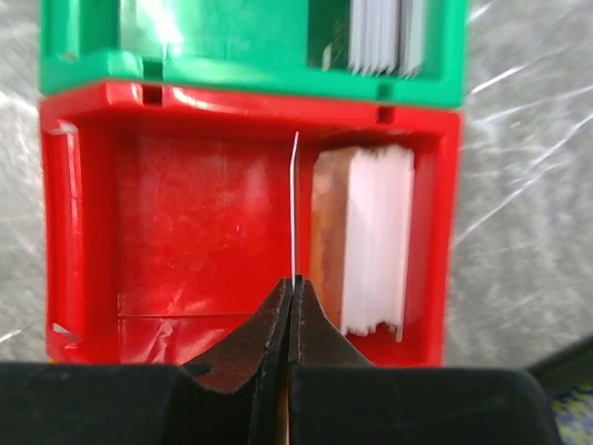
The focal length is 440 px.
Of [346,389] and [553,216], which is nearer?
[346,389]

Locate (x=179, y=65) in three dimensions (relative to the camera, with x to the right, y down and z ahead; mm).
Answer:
(-43, -57, 162)

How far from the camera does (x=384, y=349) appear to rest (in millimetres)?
207

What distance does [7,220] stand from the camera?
9.08 inches

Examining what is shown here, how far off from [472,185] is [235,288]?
0.519 feet

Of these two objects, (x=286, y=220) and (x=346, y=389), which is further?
(x=286, y=220)

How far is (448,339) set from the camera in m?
0.28

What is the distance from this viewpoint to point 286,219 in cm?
25.1

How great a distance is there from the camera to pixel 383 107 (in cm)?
17.6

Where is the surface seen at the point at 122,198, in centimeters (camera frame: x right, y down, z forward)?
(-9.3, -1.3, 23.6)

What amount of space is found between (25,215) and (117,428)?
0.787ft

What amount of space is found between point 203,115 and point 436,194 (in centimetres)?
10.1

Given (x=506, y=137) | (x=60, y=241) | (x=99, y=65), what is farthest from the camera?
(x=506, y=137)

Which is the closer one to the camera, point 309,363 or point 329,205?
point 309,363

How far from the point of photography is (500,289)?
0.28 metres

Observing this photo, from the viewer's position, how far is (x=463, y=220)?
0.889ft

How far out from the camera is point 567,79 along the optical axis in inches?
10.79

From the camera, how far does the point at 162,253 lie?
0.24 metres

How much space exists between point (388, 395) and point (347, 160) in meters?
0.18

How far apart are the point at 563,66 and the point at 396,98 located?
168mm

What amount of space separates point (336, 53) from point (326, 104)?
50mm

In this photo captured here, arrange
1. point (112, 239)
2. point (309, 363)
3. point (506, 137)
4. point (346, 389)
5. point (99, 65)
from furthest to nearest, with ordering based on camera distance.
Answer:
point (506, 137) → point (112, 239) → point (99, 65) → point (309, 363) → point (346, 389)

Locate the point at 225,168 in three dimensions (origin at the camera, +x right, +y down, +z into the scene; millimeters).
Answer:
(-39, -29, 243)
